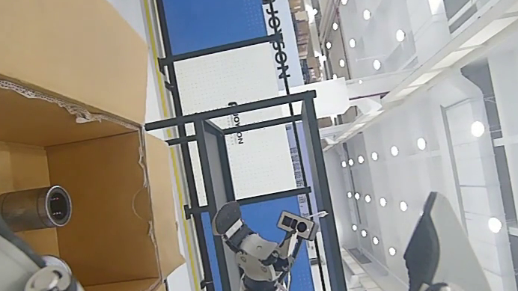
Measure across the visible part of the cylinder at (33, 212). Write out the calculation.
Real size ≈ 5.0 cm
Edges: (31, 189), (36, 229)
Apparent size = √((36 - 31)² + (229 - 189)²) = 40 px
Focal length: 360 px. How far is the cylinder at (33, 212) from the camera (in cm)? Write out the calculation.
Distance from the camera = focal length × real size / apparent size = 360 × 5.0 / 40 = 45.0 cm
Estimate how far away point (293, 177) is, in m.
3.289
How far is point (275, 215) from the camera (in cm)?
329.2
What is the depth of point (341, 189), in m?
6.359
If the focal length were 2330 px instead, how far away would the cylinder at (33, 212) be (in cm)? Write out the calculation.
Distance from the camera = focal length × real size / apparent size = 2330 × 5.0 / 40 = 291.2 cm
